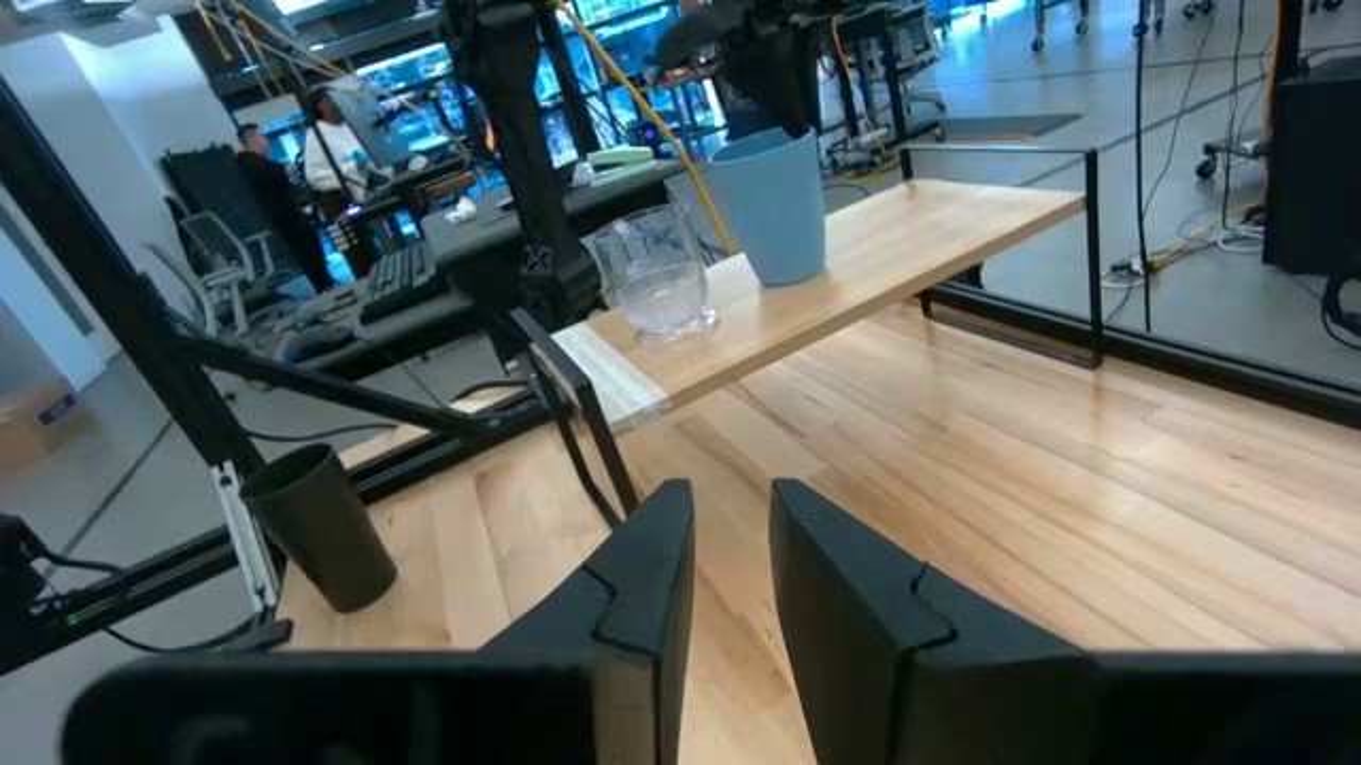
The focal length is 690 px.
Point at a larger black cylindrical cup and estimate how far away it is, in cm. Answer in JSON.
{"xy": [300, 496], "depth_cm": 52.7}
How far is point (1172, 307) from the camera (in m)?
2.009
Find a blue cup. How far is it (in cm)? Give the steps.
Pixel: (762, 173)
Opposite edges: (757, 135), (776, 285)
Size in pixels = √((776 − 757)² + (285 − 135)²) = 151 px
Actual size ≈ 11.2 cm
Depth = focal length × actual size ÷ size in pixels = 690 × 11.2 ÷ 151 = 51.2 cm
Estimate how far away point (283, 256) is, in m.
3.473
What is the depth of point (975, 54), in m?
5.186
